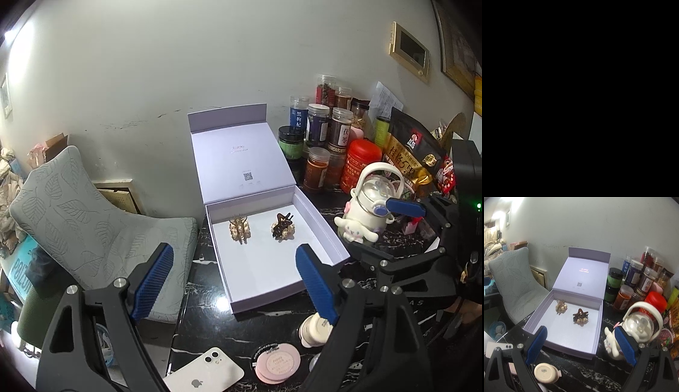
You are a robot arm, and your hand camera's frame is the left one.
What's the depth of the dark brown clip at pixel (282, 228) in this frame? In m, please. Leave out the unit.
0.375

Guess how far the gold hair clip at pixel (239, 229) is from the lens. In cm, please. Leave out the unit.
38.7

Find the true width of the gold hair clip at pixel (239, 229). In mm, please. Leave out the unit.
42

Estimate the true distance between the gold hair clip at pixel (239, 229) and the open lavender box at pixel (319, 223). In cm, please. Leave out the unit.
17.1

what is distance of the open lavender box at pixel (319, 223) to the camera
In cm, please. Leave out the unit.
35.9

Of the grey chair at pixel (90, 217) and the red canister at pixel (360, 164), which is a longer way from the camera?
grey chair

